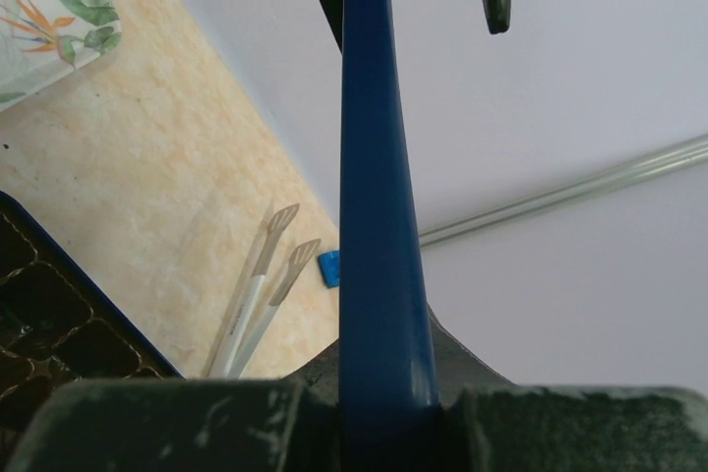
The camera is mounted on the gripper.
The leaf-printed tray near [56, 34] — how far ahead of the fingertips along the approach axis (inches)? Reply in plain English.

Around 10.5 inches to go.

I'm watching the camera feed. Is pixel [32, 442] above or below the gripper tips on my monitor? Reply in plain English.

In the picture, pixel [32, 442] is below the gripper tips.

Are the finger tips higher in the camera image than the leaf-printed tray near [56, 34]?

No.

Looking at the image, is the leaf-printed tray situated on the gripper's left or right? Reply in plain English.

Left, as far as I can tell.

